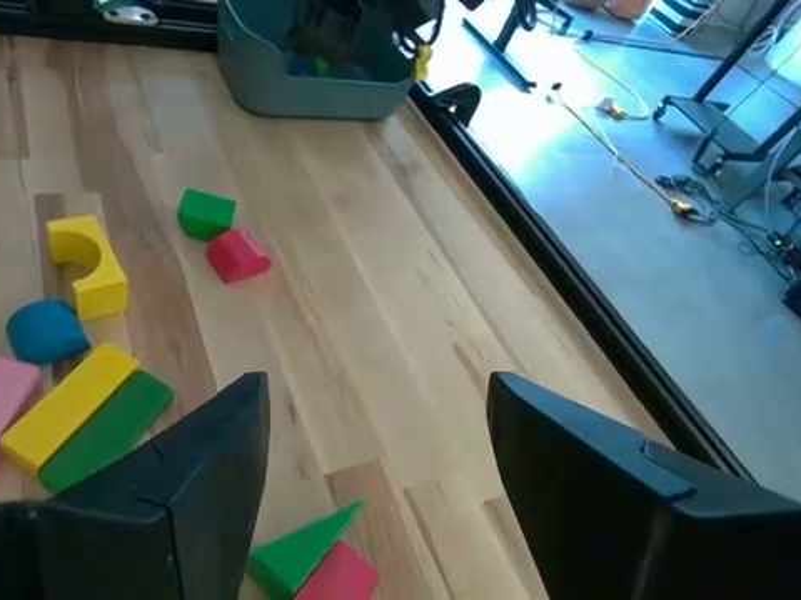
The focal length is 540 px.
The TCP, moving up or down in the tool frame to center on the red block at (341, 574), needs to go 7 in down.
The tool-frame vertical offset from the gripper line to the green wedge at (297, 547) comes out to 6 in down.
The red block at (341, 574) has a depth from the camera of 11 in.
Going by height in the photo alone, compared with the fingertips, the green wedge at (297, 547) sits lower.
